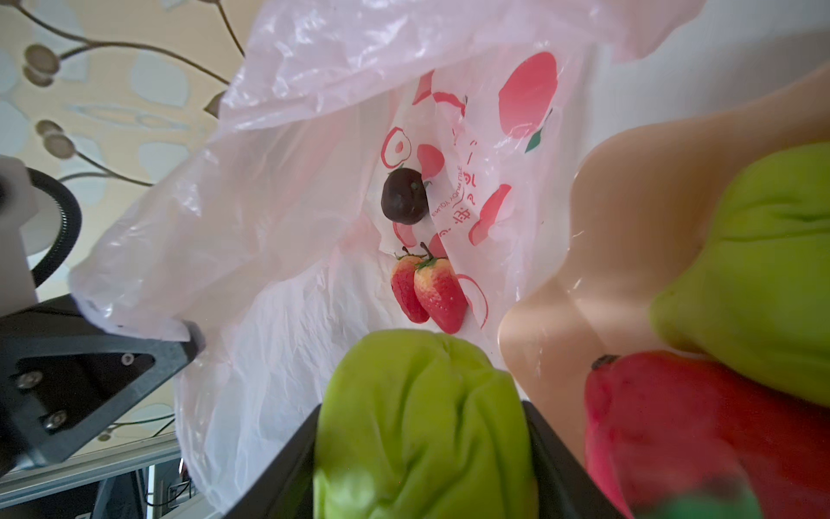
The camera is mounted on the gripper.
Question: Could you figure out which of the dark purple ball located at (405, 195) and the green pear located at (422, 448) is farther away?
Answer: the dark purple ball

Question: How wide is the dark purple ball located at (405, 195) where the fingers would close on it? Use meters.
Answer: 0.054 m

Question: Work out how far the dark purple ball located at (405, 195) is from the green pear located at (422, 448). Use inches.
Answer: 11.3 in

